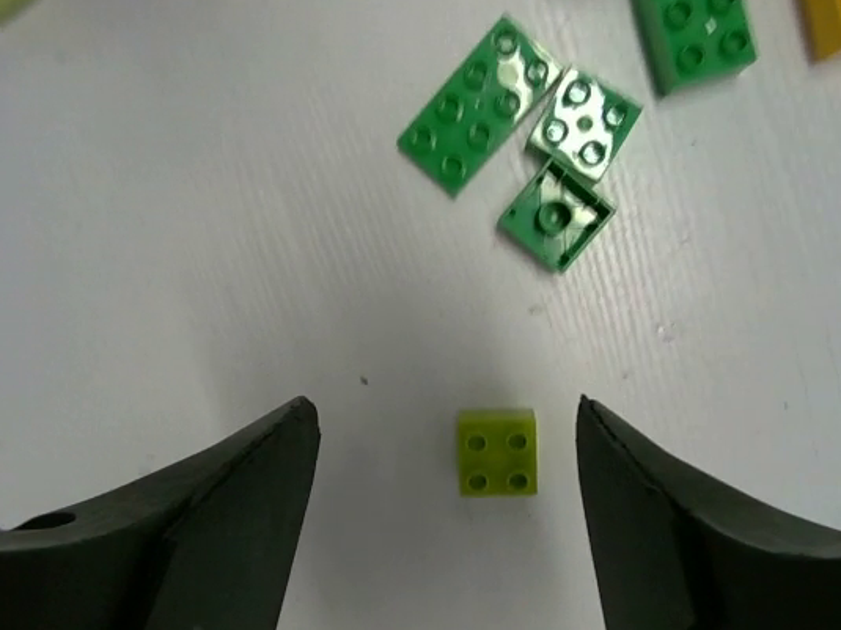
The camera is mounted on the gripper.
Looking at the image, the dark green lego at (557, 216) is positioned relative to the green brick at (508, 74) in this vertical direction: down.
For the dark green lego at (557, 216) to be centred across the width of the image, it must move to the left.
